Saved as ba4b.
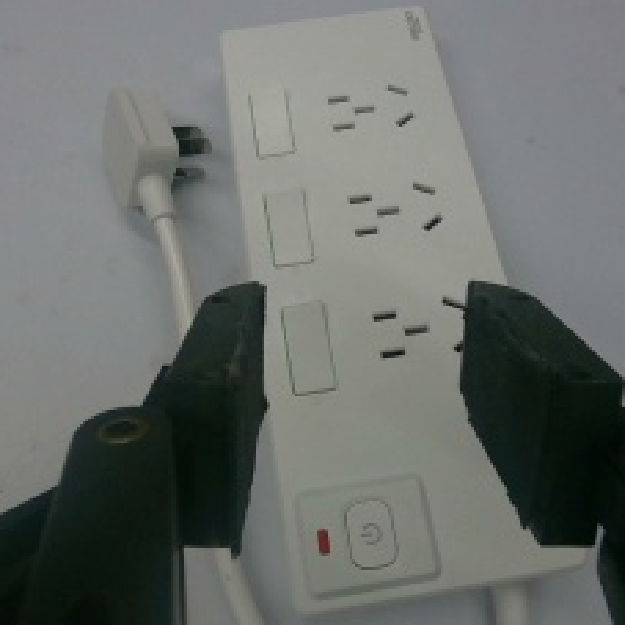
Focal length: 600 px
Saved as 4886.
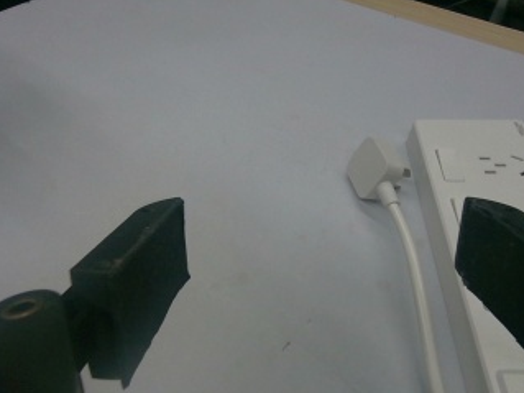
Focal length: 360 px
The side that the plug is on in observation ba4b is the left.
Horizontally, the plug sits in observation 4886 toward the right.
